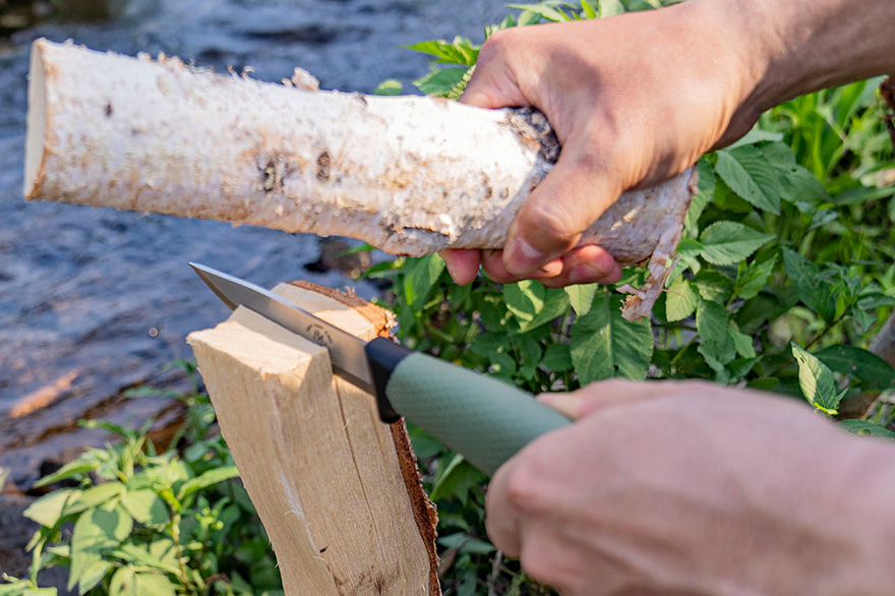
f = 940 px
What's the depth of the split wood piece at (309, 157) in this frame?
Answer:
464 millimetres.
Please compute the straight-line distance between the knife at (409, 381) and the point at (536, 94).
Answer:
214 millimetres.
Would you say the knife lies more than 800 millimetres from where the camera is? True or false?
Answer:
False.
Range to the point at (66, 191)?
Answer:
420 millimetres.
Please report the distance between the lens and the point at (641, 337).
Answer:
581 millimetres.
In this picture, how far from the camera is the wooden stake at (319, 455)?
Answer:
451 millimetres.
